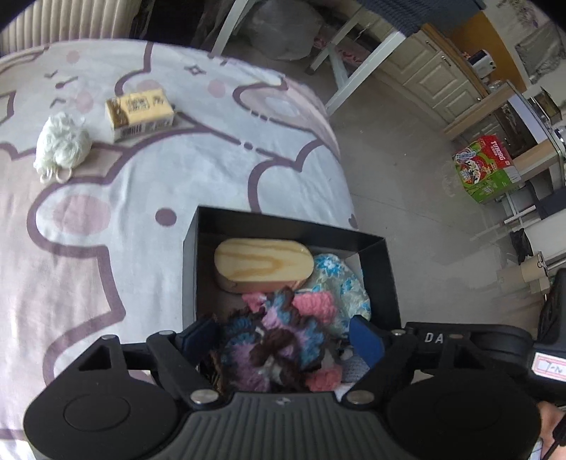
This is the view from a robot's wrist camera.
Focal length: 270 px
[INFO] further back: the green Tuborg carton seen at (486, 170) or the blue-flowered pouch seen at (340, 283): green Tuborg carton
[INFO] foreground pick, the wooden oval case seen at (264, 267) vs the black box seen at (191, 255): black box
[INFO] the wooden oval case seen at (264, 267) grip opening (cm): 5
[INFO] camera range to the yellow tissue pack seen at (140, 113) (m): 0.23
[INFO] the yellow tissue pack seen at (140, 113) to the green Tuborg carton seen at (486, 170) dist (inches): 66
